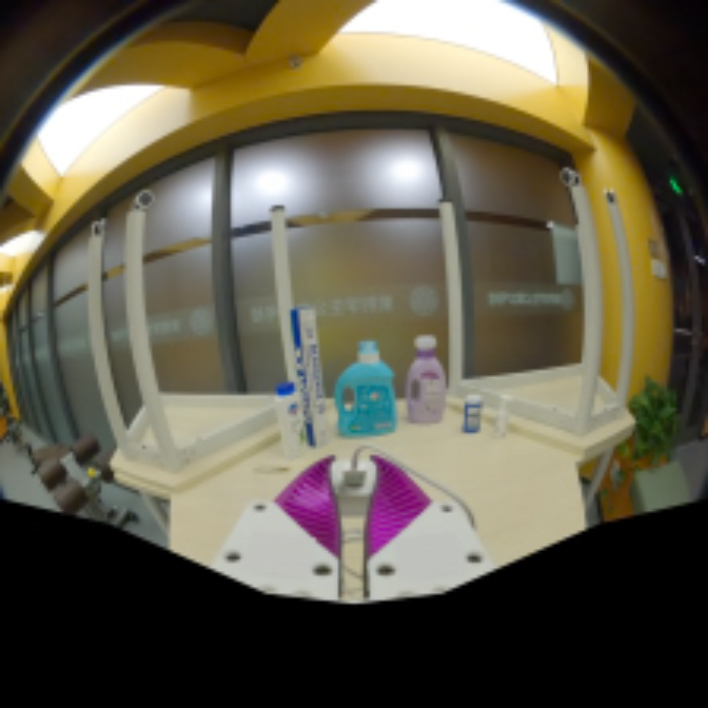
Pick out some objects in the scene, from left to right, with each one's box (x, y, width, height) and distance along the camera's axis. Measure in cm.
small white bottle: [275, 382, 32, 76]; 69.4 cm
blue and white box: [291, 307, 38, 139]; 68.4 cm
blue detergent bottle: [335, 341, 63, 95]; 79.0 cm
purple detergent bottle: [408, 335, 38, 89]; 81.2 cm
small white bottle: [461, 395, 23, 38]; 72.7 cm

